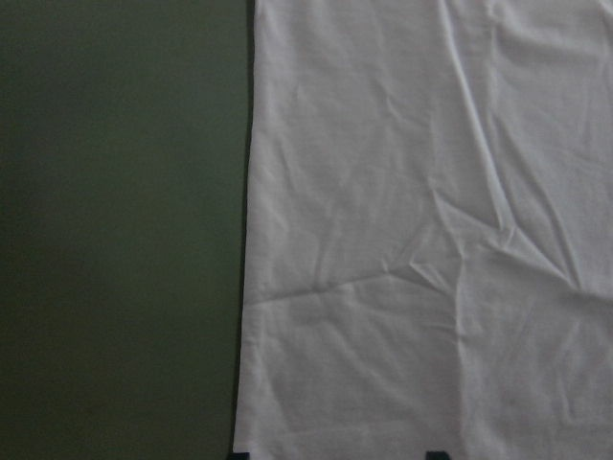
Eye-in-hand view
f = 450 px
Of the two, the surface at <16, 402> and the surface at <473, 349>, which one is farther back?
The surface at <473, 349>.
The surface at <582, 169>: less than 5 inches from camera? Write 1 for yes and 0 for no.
0
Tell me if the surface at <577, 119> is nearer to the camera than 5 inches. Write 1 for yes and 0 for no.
0
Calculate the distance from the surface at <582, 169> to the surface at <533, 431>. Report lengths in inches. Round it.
5 inches.
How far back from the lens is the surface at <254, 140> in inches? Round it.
8 inches.
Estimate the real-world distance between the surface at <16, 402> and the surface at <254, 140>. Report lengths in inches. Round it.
6 inches.
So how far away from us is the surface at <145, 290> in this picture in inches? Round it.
8 inches.
